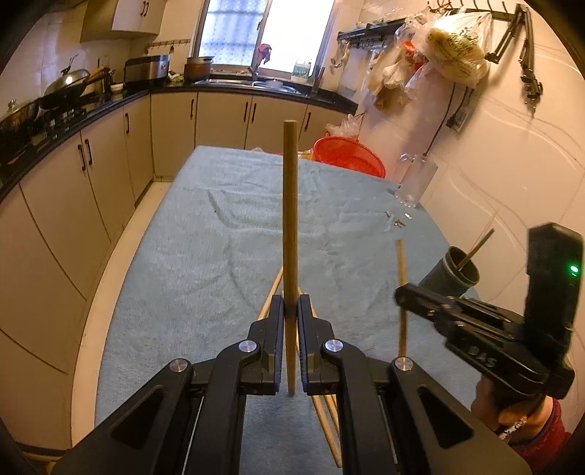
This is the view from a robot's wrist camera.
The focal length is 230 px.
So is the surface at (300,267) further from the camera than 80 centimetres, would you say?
no

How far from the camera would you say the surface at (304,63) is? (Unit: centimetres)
roughly 147.8 centimetres

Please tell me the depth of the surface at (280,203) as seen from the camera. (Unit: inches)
roughly 17.5 inches

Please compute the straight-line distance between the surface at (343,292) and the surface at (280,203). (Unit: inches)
roughly 8.6 inches

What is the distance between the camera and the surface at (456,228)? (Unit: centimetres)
roughly 59.7 centimetres

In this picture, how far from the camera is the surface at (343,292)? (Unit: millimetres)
roughly 325 millimetres

